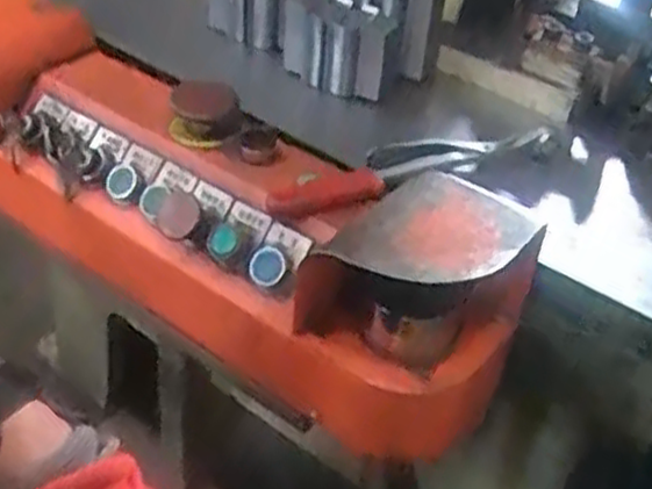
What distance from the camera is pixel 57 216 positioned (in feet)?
2.410

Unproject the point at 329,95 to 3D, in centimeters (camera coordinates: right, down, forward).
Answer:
(0.3, -12.9, 73.0)

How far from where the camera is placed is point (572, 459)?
79.3 centimetres

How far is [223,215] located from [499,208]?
0.679ft

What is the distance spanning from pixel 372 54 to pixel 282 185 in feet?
0.529

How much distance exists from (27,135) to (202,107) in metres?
0.151

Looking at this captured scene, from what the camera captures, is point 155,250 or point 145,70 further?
point 145,70

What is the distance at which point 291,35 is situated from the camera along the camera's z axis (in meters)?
0.750

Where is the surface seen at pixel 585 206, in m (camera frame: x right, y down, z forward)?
(0.202, -0.030, 0.656)

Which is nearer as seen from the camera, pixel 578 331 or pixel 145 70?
pixel 578 331

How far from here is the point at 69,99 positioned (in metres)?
0.736

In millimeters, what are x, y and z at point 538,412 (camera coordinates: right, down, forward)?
(199, 157, 795)

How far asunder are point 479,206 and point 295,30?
0.260 m

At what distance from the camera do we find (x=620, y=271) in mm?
614

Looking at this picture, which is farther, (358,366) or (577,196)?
(577,196)

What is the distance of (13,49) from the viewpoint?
0.762 m

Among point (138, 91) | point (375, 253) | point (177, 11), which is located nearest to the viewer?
point (375, 253)

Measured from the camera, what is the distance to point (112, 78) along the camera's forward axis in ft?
2.461

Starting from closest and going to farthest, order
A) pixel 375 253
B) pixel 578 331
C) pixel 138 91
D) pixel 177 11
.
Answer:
pixel 375 253 → pixel 578 331 → pixel 138 91 → pixel 177 11

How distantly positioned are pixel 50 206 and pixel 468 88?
40.0 cm

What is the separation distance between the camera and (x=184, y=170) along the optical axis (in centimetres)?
66.4

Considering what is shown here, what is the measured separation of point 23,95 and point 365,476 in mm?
589

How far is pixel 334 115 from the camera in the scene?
740 mm
